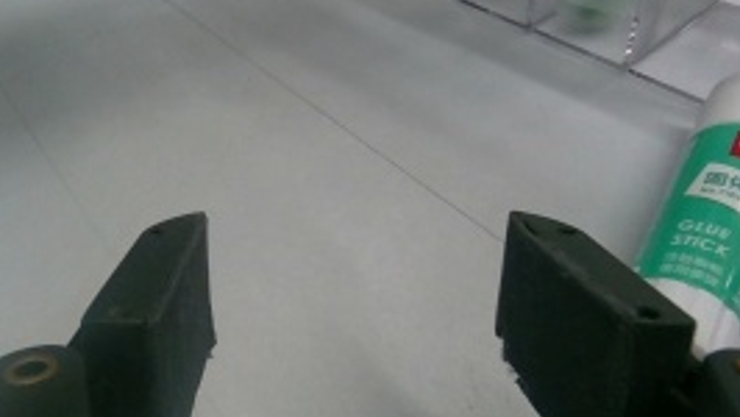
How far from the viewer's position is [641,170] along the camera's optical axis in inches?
7.63

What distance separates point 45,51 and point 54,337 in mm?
174

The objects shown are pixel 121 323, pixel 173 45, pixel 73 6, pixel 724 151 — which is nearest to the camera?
pixel 121 323

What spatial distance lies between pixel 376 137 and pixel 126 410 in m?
0.160

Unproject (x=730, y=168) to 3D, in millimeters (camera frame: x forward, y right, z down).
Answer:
(157, 87, -10)

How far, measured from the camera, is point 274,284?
17.7 centimetres

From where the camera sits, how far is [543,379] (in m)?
0.092

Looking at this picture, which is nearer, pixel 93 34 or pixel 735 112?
pixel 735 112

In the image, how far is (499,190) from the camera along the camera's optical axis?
0.635 ft

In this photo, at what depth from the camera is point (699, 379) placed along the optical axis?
7.2 centimetres

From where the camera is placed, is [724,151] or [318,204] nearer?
[724,151]

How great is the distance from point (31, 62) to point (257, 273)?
0.609ft

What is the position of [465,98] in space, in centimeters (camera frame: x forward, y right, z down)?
(22.5, 3.4, -4.0)

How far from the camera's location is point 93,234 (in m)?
0.197

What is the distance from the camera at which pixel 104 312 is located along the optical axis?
0.066 m

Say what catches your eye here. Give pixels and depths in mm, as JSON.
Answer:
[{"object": "glue stick", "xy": [727, 218], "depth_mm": 147}]

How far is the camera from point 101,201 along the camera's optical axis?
208mm

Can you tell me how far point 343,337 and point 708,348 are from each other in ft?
0.272
